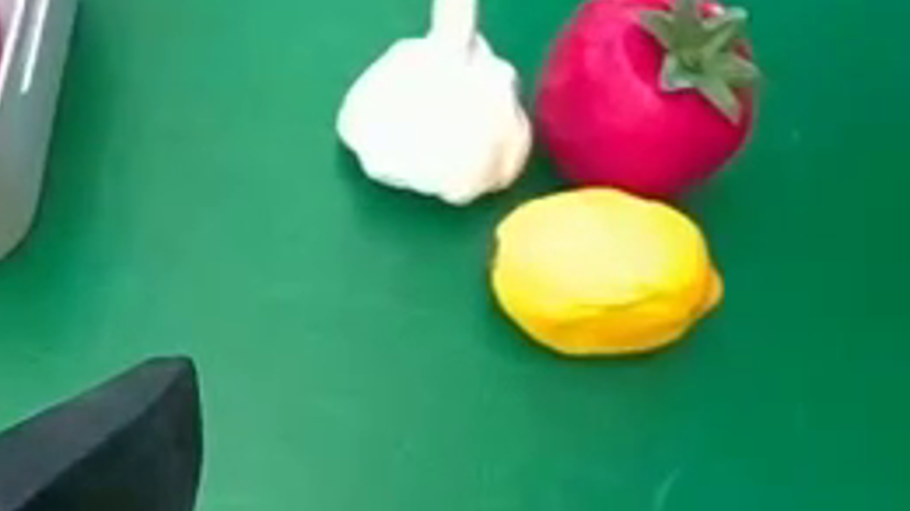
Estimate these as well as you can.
If the image were spun half a turn in its own plane, would the lemon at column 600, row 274 lie to the left or right of the garlic bulb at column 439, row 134?
left
Would nudging the garlic bulb rightward in the camera's view give it more room from the lemon?
no
Turn the image a quarter turn counterclockwise. Which of the lemon or the garlic bulb would then be further right?
the lemon
If the photo were a map with north at the top, would the garlic bulb be south of the lemon?
no
